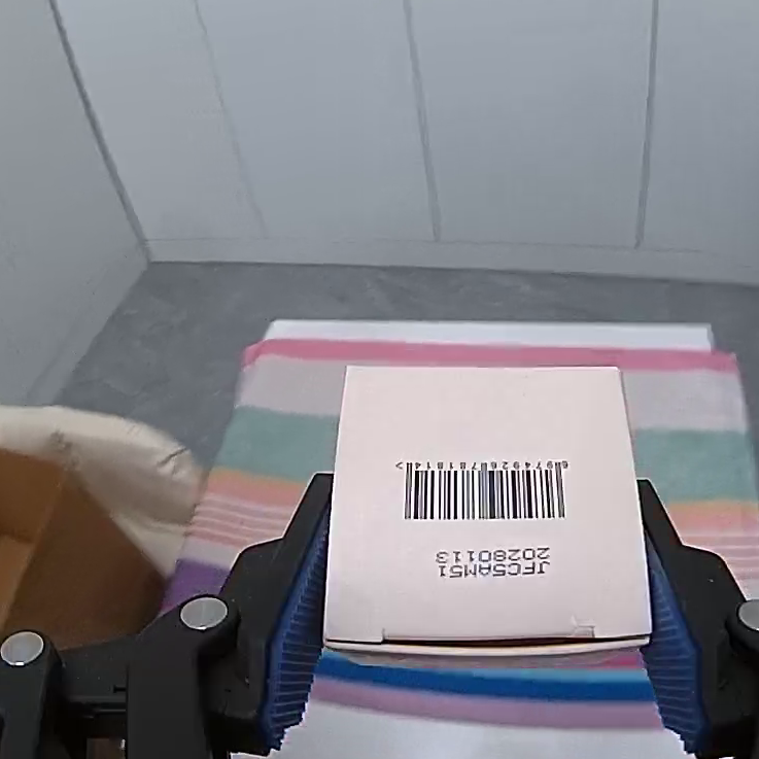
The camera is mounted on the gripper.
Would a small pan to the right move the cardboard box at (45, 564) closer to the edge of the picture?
Yes
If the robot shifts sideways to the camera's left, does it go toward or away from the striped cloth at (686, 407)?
Away from
